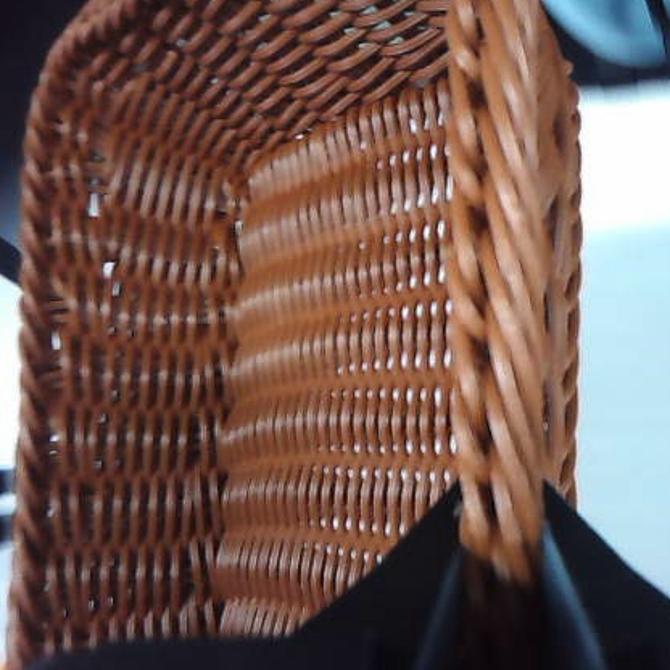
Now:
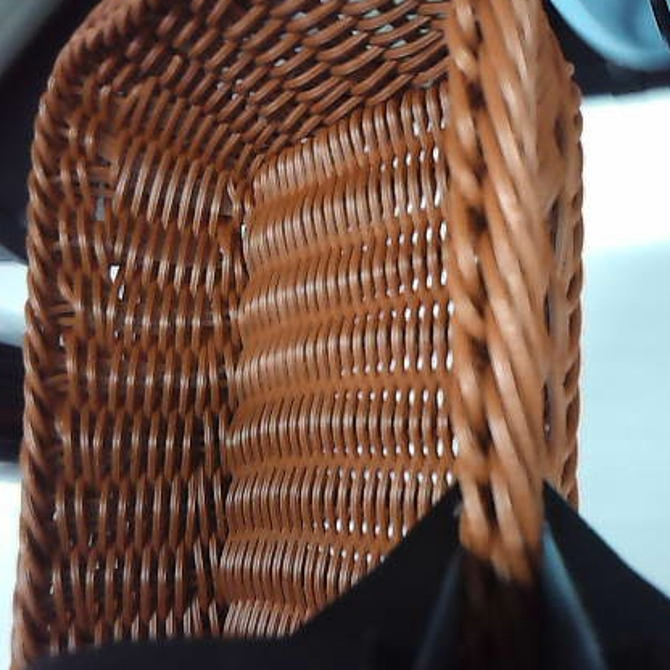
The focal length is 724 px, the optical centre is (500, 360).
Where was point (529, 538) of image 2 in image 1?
on the gripper
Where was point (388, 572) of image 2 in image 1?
on the gripper
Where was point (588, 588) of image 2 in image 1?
on the gripper
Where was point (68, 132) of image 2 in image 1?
moved
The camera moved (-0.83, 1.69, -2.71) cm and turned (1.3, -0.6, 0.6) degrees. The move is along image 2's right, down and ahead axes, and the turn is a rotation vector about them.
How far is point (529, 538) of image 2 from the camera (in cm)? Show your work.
Same point in image 1: it moves with the camera, so can't triangulate
Depth by eye ≈ 10.6 cm
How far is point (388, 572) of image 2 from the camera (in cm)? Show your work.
Same point in image 1: it moves with the camera, so can't triangulate
Depth by eye ≈ 9.4 cm
